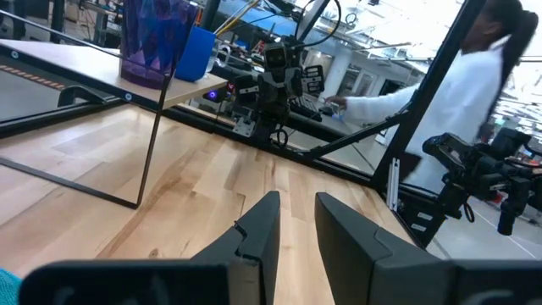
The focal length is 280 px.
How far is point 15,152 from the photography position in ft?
1.244

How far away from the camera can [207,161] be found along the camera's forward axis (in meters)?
0.575

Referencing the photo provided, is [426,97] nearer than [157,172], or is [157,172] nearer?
[157,172]

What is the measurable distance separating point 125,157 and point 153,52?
0.211 meters

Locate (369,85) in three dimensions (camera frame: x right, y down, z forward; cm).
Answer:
(159.4, -115.3, 453.7)

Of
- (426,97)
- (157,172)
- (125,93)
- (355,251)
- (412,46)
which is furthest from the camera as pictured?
(412,46)

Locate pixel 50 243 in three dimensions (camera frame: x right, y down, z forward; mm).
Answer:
(-216, 85, 263)

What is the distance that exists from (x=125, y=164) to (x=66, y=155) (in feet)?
0.270

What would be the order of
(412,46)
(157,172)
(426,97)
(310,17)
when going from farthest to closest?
1. (412,46)
2. (310,17)
3. (426,97)
4. (157,172)

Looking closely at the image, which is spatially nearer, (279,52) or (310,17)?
(279,52)

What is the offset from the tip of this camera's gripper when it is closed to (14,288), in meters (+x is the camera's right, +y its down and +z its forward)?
(-0.195, 0.076, 0.085)

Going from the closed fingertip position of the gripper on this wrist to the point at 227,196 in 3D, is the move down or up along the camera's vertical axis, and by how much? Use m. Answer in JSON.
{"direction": "down", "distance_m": 0.052}

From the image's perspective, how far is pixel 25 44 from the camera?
0.340 meters

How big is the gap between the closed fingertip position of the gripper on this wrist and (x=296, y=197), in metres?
0.468

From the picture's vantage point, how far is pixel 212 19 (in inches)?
45.52

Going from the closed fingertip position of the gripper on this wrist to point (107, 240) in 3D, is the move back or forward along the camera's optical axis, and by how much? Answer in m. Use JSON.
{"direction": "forward", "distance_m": 0.182}

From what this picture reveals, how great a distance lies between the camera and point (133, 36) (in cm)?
33.7

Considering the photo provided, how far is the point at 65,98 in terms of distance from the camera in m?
0.589

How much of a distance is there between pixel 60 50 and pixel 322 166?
2.137ft

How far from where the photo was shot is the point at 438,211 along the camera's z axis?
2.737 ft

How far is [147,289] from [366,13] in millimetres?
4957

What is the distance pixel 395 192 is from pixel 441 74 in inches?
13.50

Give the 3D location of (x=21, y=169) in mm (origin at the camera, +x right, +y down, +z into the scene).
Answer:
(-325, 17, 350)

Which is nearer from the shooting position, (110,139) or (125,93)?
(125,93)

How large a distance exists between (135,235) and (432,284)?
0.336 meters

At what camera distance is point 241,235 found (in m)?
0.071

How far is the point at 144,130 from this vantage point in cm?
60.2
